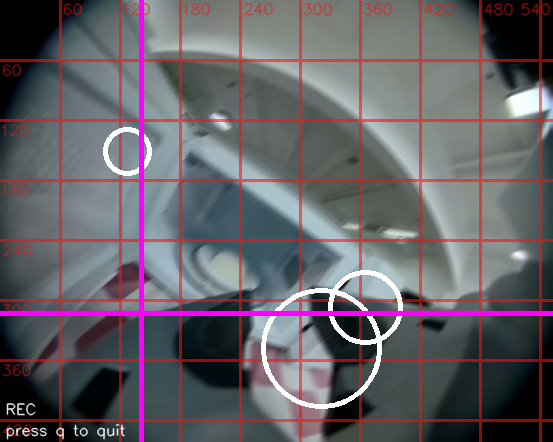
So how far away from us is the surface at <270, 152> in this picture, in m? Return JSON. {"answer_m": 5.05}
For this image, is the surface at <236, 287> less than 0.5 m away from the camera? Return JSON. {"answer": true}
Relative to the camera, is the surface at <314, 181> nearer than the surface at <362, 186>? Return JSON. {"answer": false}
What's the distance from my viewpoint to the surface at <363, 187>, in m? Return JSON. {"answer_m": 3.43}
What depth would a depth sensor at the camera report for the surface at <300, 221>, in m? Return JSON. {"answer_m": 0.17}
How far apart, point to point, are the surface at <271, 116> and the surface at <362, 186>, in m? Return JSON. {"answer_m": 3.34}
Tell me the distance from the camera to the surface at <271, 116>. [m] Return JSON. {"answer_m": 3.11}
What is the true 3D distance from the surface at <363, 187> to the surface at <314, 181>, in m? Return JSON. {"answer_m": 2.15}
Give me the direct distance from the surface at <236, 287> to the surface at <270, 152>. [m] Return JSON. {"answer_m": 5.73}
